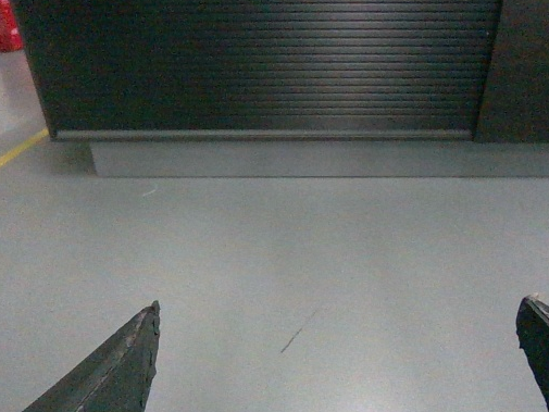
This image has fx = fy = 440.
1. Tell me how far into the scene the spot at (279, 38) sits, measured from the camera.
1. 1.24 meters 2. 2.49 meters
1.
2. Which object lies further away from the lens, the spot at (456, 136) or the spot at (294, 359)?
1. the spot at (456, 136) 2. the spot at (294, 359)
1.
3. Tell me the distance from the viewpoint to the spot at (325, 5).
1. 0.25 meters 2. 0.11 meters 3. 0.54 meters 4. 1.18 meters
4.
